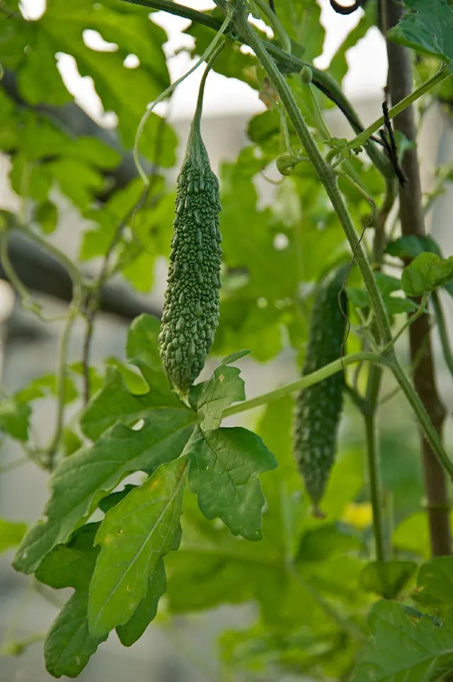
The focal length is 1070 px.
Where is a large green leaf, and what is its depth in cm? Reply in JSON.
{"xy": [102, 476], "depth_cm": 53.7}
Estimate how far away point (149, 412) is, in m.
0.567
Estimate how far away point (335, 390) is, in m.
0.650
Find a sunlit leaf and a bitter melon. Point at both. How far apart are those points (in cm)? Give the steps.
Sunlit leaf: at (135, 547), depth ≈ 46.3 cm
Bitter melon: at (193, 265), depth ≈ 47.6 cm
Gap in the image plane ≈ 12.5 cm
Depth gap = 47.6 − 46.3 = 1.3 cm
Straight-line distance = √(gap in the image plane² + depth gap²) = √(12.5² + 1.3²) = 12.6 cm
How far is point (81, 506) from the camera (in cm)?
52.7
